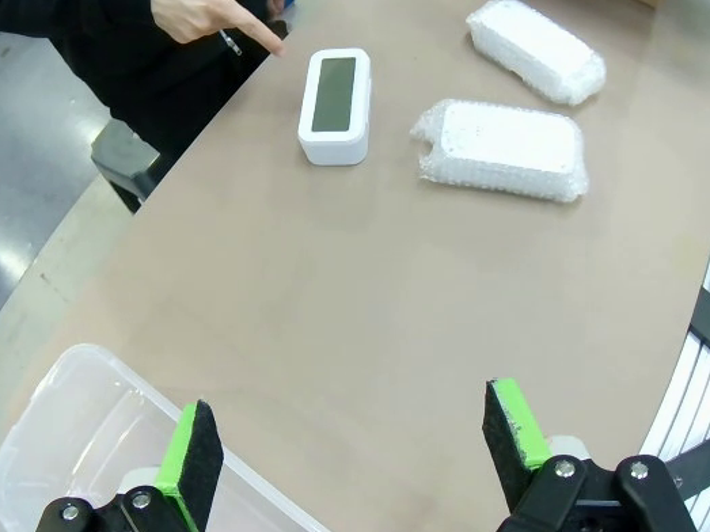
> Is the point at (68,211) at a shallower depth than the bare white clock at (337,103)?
No
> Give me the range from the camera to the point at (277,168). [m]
Approximately 0.543 m
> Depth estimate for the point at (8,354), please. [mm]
Approximately 1467 mm
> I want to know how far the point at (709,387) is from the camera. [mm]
Approximately 526 mm
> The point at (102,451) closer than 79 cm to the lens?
Yes
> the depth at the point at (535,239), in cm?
Approximately 47.8 cm
